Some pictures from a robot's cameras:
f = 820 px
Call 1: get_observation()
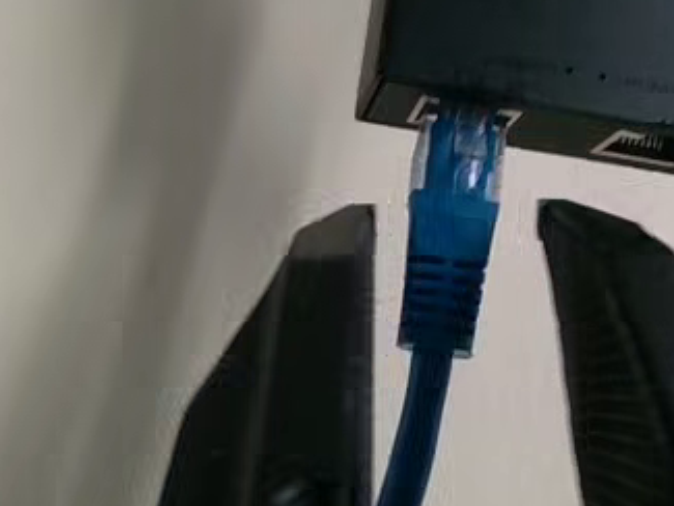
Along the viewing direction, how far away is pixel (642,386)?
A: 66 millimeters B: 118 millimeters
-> A
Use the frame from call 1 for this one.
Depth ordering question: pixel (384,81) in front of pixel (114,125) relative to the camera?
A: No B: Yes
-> B
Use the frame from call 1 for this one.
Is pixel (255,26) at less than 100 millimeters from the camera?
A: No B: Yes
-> A
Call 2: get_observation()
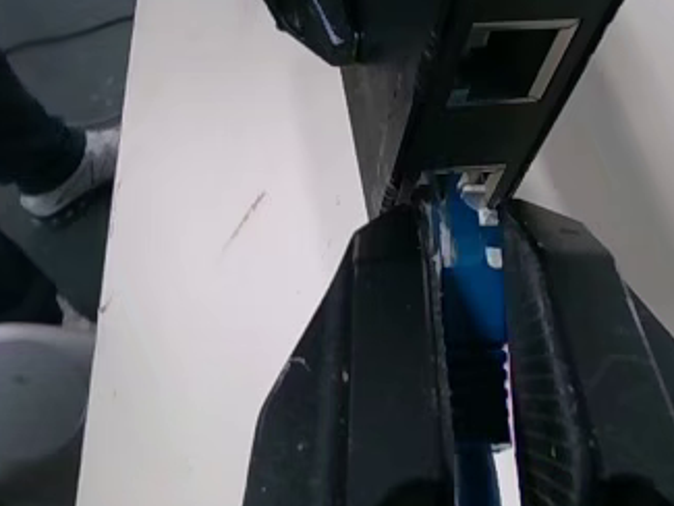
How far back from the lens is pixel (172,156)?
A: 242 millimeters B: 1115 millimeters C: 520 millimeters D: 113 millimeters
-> A
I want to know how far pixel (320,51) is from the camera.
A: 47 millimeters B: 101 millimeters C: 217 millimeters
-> B
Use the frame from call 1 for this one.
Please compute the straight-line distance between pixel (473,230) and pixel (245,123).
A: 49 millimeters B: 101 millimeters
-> B
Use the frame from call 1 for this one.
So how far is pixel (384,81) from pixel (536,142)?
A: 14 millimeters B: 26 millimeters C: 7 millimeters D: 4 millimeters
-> B
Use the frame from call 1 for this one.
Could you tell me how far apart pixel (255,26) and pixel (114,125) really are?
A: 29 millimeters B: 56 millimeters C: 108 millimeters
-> B
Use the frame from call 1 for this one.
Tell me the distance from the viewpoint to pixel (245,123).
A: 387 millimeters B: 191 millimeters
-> B
